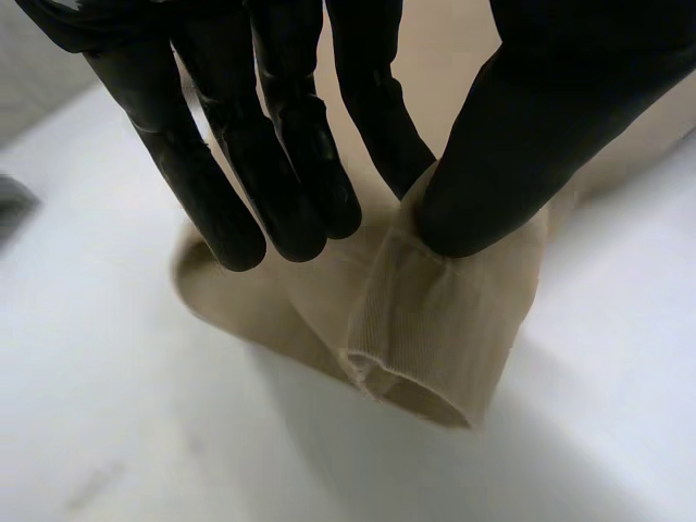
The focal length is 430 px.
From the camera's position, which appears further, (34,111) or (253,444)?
(34,111)

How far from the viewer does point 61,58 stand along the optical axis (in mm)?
557

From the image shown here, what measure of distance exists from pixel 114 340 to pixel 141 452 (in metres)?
0.076

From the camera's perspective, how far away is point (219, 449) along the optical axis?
16.6 cm

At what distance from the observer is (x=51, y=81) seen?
564 millimetres

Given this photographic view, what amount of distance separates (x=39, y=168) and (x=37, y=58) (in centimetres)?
19.7

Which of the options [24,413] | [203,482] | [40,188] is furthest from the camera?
[40,188]

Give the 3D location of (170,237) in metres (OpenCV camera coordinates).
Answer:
(-0.114, -0.017, 0.272)

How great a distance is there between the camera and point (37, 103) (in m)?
0.566

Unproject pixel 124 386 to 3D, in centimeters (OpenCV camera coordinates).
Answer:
(-10.9, 5.9, 20.6)

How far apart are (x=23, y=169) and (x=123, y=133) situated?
15.3 centimetres

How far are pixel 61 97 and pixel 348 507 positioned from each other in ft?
2.174

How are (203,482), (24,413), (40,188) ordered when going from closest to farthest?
(203,482)
(24,413)
(40,188)

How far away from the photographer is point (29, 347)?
0.257 m

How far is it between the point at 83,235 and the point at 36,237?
2.47 inches

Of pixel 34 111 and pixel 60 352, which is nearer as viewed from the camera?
pixel 60 352

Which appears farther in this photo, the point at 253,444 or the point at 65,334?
the point at 65,334

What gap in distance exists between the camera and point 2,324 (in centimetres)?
28.4

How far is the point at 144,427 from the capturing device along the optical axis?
0.185m

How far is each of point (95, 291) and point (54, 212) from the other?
0.485ft

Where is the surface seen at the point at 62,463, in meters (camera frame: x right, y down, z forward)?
(-0.129, 0.090, 0.190)

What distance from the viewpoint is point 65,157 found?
44.4 centimetres

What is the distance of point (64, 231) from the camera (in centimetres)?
33.5
